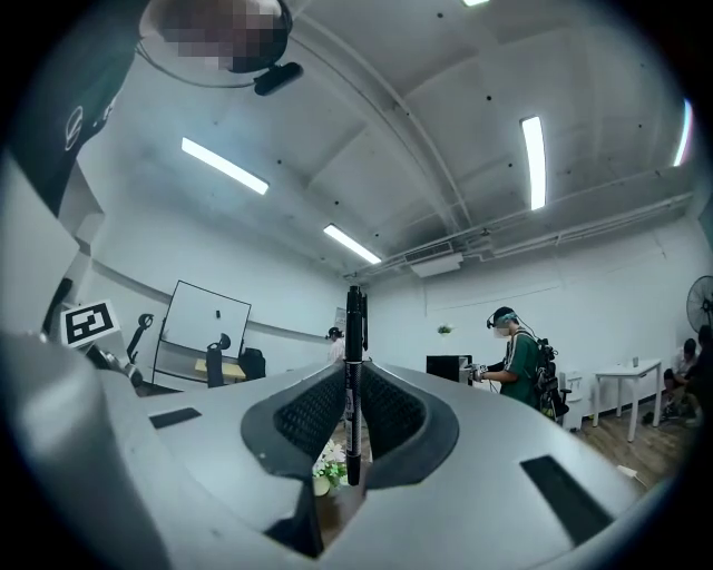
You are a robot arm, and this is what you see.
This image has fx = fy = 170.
Camera distance of the surface at (441, 307) in centimetres?
Answer: About 320 cm.
Camera distance of the surface at (226, 376) in centimetres?
Answer: About 157 cm.
Camera distance of the surface at (351, 186) in centimetres?
Answer: About 244 cm.
